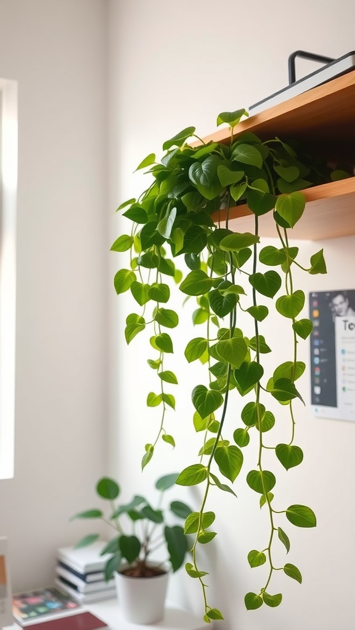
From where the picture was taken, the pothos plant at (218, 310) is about 1.96 metres away.
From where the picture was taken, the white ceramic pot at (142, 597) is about 2.86 metres away.
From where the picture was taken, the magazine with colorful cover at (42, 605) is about 3.03 metres away.
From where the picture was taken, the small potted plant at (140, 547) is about 2.91 metres away.
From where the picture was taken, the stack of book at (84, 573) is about 3.05 metres away.
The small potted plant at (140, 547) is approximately 0.38 metres in width.
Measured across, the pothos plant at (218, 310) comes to 0.37 metres.
